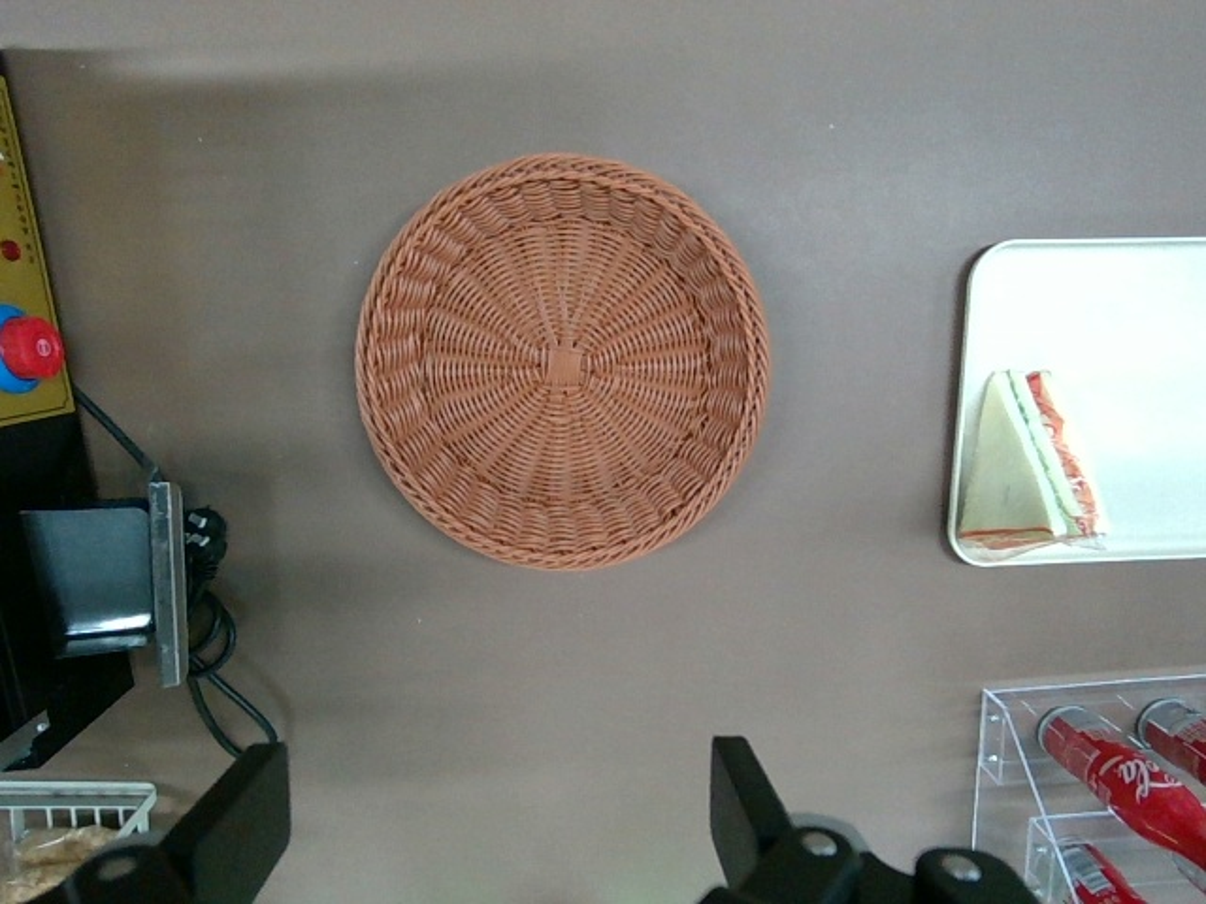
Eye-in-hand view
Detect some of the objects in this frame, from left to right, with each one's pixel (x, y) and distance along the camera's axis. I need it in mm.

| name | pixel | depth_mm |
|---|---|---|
| metal bracket | [164, 498] | 509 |
| round wicker basket | [562, 360] | 559 |
| clear plastic bin | [1026, 803] | 667 |
| sandwich | [1027, 488] | 540 |
| white tray | [1120, 324] | 586 |
| red bottle | [1156, 805] | 535 |

